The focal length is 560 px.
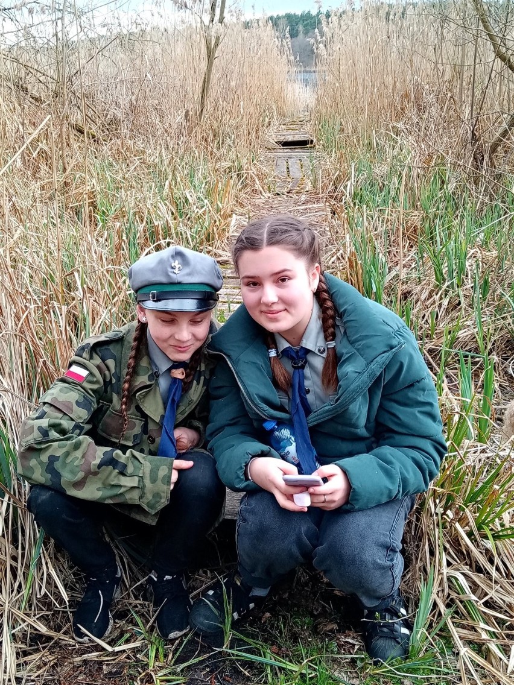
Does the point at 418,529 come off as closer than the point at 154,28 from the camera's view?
Yes

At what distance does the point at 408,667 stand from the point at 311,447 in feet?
1.93

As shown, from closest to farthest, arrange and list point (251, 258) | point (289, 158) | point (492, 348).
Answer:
1. point (251, 258)
2. point (492, 348)
3. point (289, 158)

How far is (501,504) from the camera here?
1675 mm

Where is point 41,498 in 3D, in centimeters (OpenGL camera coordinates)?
(-56, -41, -147)

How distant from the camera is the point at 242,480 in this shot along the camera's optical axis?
4.76ft

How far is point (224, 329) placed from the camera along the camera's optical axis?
1584mm

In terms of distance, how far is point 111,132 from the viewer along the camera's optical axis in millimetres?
4508

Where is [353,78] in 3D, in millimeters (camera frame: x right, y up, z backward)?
(1021, 2801, -5984)

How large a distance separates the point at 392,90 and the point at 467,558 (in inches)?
180

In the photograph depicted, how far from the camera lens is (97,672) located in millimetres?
1470

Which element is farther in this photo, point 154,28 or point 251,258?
point 154,28

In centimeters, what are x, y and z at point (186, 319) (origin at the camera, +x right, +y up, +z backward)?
(-19, 6, -153)

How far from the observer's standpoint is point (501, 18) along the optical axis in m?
3.31

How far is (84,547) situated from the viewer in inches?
60.9

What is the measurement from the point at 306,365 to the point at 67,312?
3.59 ft

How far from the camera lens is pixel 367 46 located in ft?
18.0

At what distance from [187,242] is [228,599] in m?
2.33

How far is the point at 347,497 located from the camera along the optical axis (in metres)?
1.37

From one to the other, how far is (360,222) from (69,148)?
196cm

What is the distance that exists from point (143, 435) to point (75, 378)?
256mm

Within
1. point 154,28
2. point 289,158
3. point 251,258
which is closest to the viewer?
point 251,258

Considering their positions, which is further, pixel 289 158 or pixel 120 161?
pixel 289 158
